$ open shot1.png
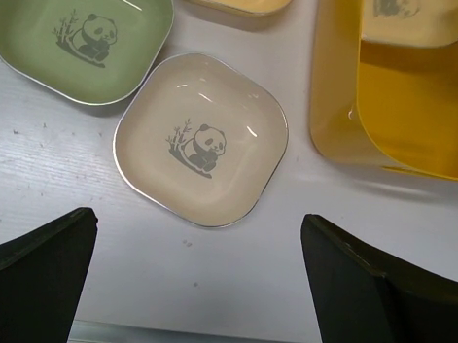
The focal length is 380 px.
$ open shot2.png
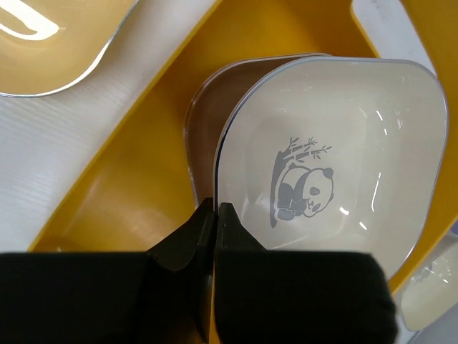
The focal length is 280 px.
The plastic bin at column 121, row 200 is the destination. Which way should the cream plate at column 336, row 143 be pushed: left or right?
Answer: left
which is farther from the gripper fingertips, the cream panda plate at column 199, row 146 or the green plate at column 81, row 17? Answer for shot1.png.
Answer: green plate
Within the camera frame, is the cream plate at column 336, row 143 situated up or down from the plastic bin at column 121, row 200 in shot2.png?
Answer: up
